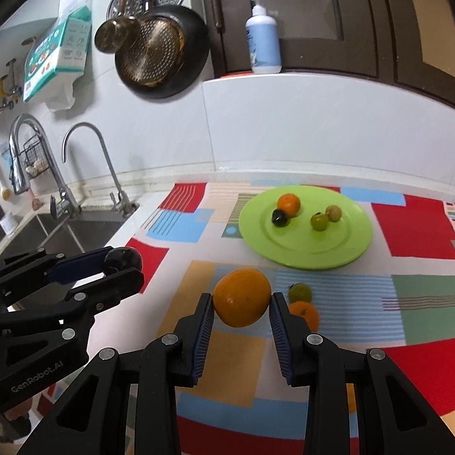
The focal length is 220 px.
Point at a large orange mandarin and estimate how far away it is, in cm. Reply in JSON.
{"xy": [287, 203], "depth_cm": 34.8}
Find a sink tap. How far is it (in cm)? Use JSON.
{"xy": [122, 206], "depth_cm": 46.0}
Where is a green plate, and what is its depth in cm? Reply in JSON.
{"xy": [295, 245], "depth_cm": 31.4}
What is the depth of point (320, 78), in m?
0.29
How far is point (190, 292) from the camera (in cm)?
27.4
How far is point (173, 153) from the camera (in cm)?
46.6
